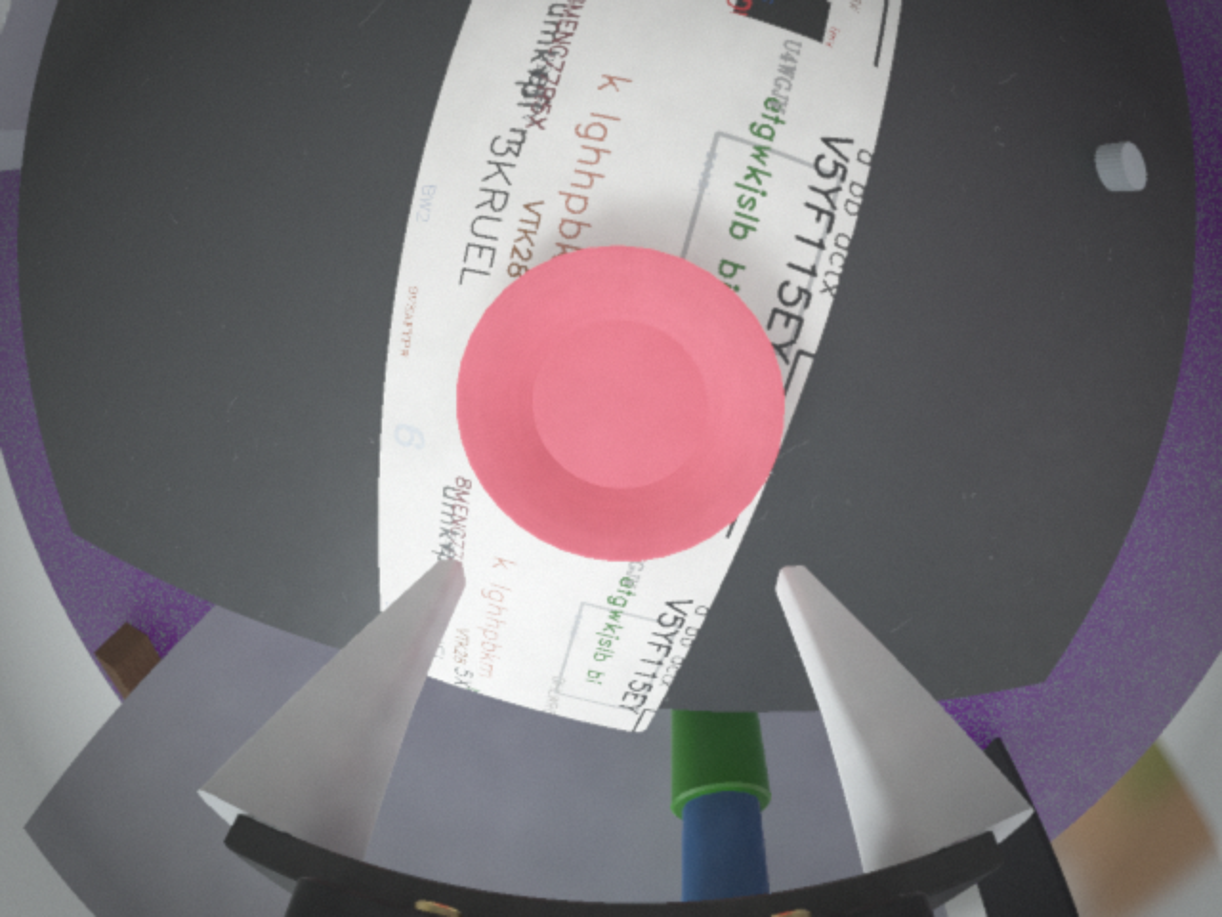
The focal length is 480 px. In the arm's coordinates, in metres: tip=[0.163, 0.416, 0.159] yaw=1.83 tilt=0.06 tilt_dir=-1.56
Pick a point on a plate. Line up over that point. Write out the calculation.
Plate: pixel (619, 404)
Going straight down, the gripper lands at: (639, 415)
Offset right in the image ~ -0.010 m
Offset up in the image ~ 0.006 m
Image right, in the arm's axes = (cos(yaw), sin(yaw)) = (cos(1.83), sin(1.83)) = (-0.256, 0.967)
Image up, in the arm's axes = (-sin(yaw), cos(yaw)) = (-0.967, -0.256)
Move = offset right * image right + offset up * image up = -0.010 * (-0.256, 0.967) + 0.006 * (-0.967, -0.256) = (-0.003, -0.011) m
Goal = tip + move = (0.163, 0.416) + (-0.003, -0.011) = (0.160, 0.405) m
Length of the move = sqrt((-0.003)**2 + (-0.011)**2) = 0.011 m
Already lined up (within 0.02 m)? 0.011 < 0.02, so yes
